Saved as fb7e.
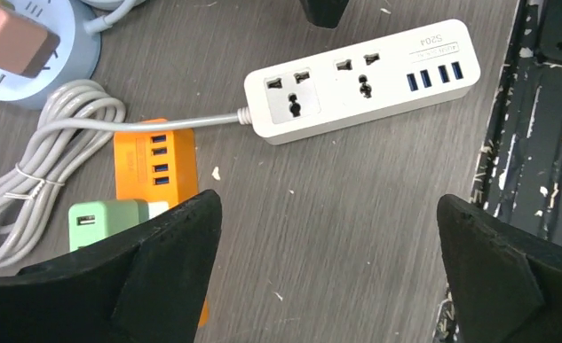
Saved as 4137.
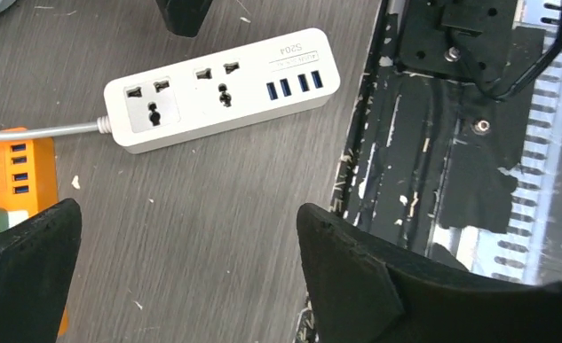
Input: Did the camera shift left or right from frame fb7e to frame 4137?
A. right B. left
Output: A. right
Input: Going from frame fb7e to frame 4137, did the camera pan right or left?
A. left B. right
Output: B. right
